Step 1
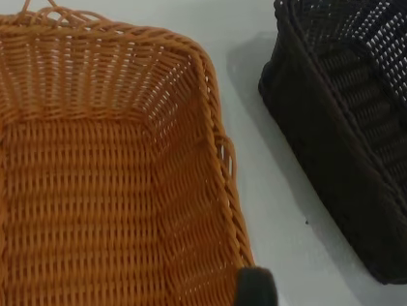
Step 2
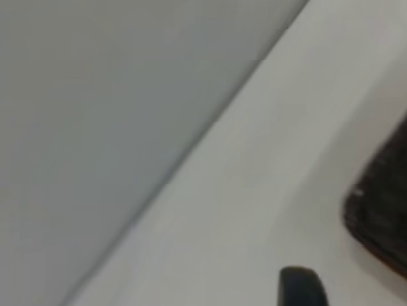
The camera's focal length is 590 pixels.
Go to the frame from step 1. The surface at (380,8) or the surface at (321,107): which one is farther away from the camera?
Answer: the surface at (380,8)
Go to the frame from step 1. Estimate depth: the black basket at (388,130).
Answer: 614 mm
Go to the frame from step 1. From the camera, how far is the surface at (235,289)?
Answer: 402 mm
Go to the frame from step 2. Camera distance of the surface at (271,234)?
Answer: 732 mm
